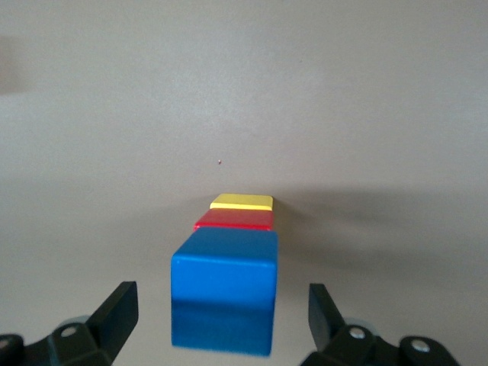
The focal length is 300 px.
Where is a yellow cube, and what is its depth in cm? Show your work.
Location: (242, 201)
Edges: (214, 200), (272, 202)
Apparent span = √((272 − 214)² + (202 − 200)²) = 58 px
Real span ≈ 5.0 cm
Distance = focal length × real span / apparent span = 300 × 5.0 / 58 = 25.9 cm
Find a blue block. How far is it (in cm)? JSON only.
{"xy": [223, 263], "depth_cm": 12.9}
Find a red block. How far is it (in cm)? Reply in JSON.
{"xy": [232, 221], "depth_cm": 17.8}
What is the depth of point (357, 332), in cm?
10.4
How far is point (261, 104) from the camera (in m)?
0.266
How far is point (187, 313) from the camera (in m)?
0.132
